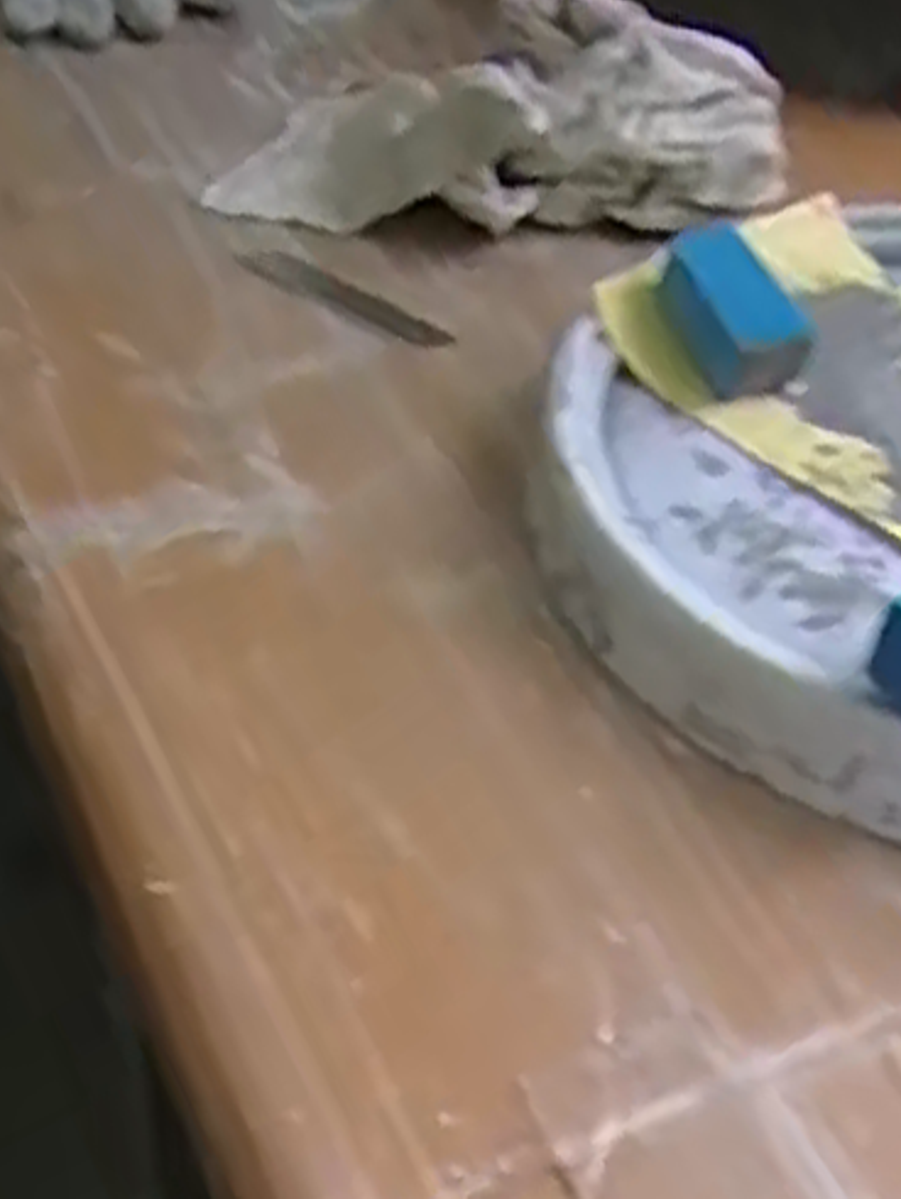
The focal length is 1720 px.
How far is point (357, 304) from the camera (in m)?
0.639
